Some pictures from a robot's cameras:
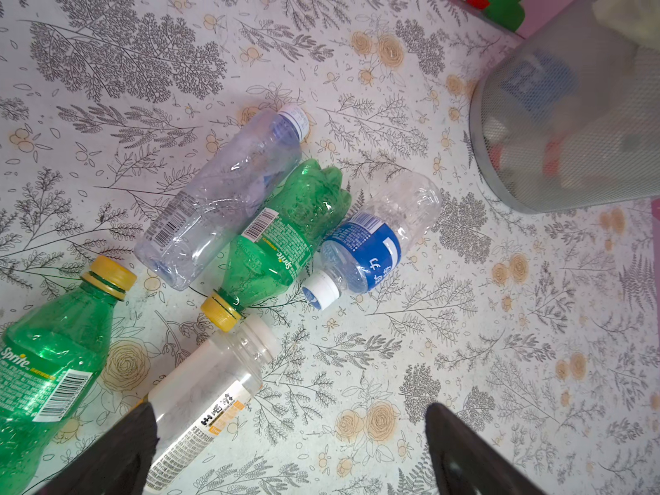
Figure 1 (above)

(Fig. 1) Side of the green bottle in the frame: left.
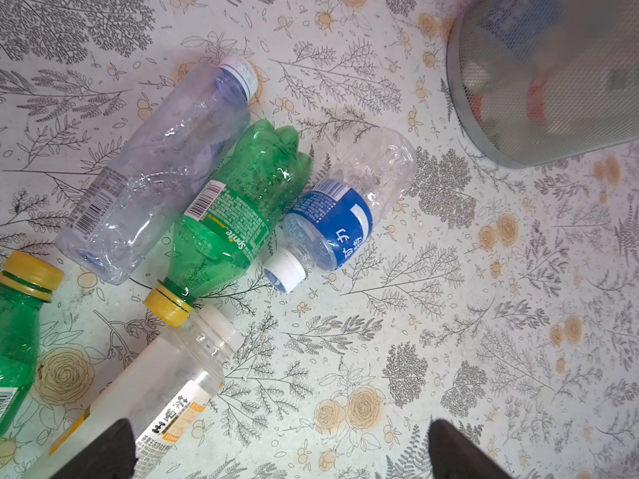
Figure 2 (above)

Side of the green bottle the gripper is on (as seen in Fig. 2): right
